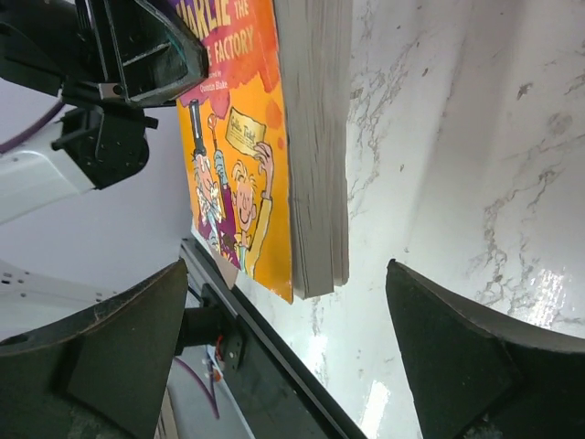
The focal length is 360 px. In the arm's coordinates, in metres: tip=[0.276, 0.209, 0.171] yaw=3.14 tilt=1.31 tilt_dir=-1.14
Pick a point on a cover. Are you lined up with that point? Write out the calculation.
Cover: at (232, 114)
Where the gripper would land if lowered straight down: (286, 270)
Error right in the picture ≈ -0.007 m
Error up in the picture ≈ 0.067 m
Picture right, in the arm's axes = (cos(yaw), sin(yaw)) = (cos(3.14), sin(3.14)) = (-1.000, 0.002)
Picture up, in the arm's axes = (-sin(yaw), cos(yaw)) = (-0.002, -1.000)
Move = error right * picture right + error up * picture up = -0.007 * (-1.000, 0.002) + 0.067 * (-0.002, -1.000) = (0.007, -0.067) m
Target = tip + move = (0.276, 0.209) + (0.007, -0.067) = (0.283, 0.142) m
Length of the move = sqrt(0.007^2 + (-0.067)^2) = 0.067 m
Lined up (within 0.02 m)? 0.067 >= 0.02, so no
